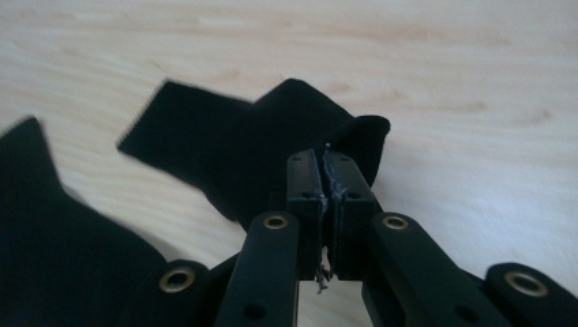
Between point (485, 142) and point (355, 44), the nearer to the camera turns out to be point (485, 142).
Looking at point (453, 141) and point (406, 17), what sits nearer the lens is point (453, 141).
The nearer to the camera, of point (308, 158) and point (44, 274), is point (308, 158).
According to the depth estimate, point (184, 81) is 0.248 m from the camera.
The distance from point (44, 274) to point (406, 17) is 0.310 m.
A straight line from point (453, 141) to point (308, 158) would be 0.115 m long.
